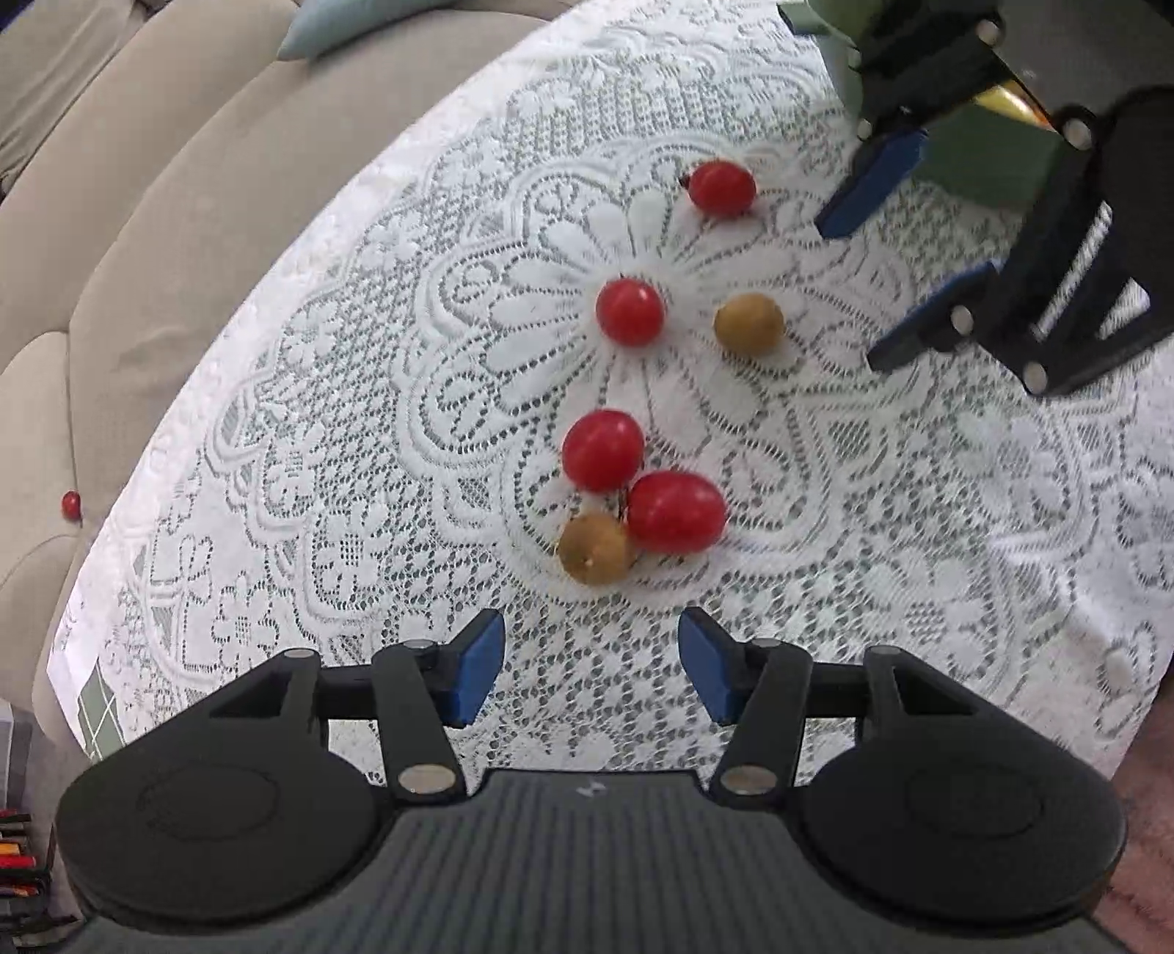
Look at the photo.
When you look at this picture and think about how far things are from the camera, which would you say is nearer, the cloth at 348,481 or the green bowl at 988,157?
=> the green bowl
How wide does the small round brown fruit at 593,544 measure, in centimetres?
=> 2.5 cm
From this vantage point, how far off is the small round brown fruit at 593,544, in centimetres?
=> 18.7 cm
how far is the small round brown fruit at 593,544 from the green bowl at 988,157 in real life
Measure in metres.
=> 0.237 m
